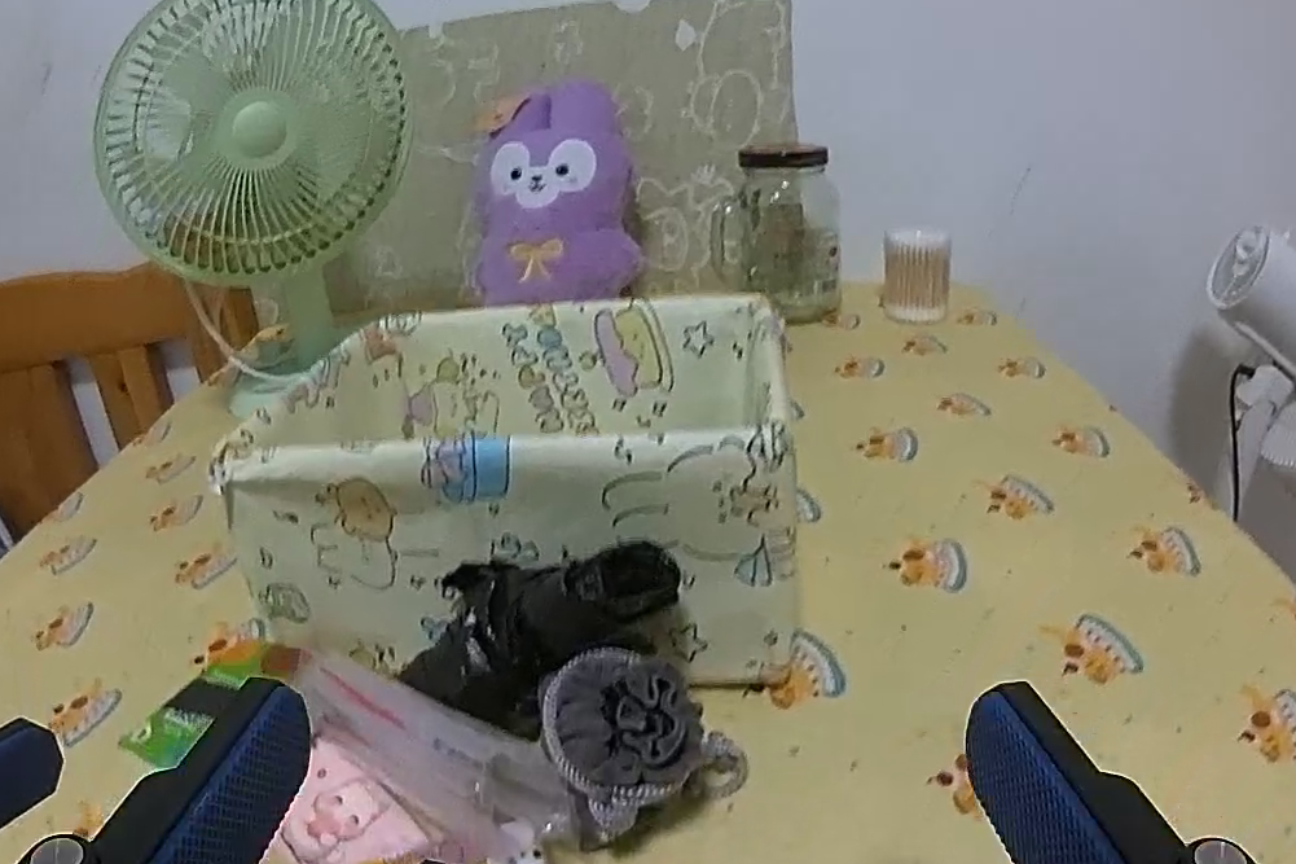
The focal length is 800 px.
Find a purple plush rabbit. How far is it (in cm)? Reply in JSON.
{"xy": [552, 178], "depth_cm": 61.0}
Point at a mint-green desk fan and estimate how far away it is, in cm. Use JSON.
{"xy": [250, 113], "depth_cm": 40.5}
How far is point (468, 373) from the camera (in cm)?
37.7
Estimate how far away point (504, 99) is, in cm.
66.2
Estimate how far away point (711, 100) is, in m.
0.66
